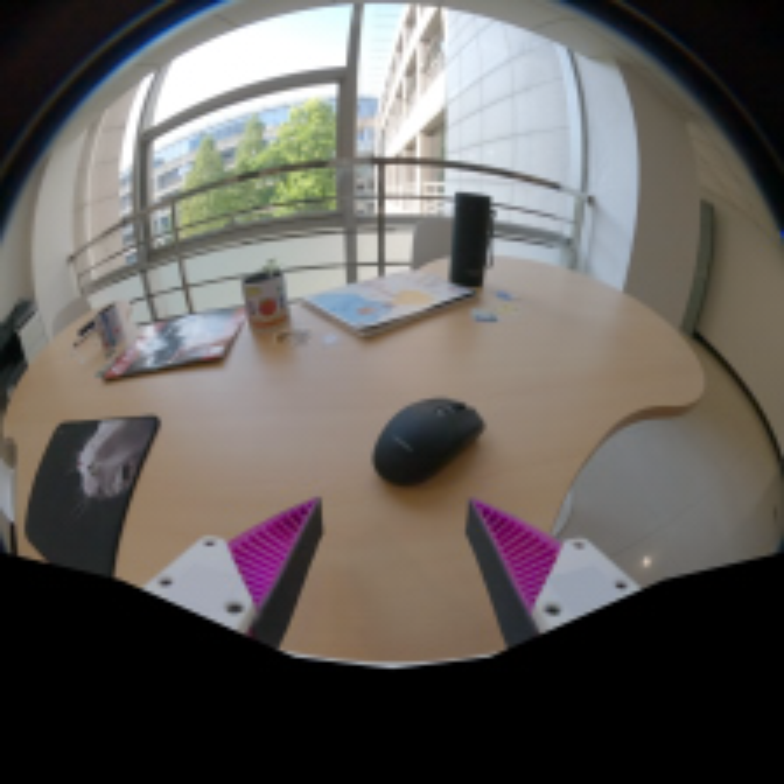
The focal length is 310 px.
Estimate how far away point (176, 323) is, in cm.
48.9
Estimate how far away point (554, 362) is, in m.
0.390
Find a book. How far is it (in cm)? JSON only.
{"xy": [372, 306], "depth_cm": 49.5}
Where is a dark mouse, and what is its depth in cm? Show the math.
Location: (421, 439)
Opposite edges: (400, 411), (446, 464)
Size in the image = √((446 - 400)² + (464 - 411)²) = 70 px
True size ≈ 5.7 cm
Distance from the camera = focal length · true size / size in the image = 310 · 5.7 / 70 = 25.2 cm
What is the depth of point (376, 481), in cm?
24.1
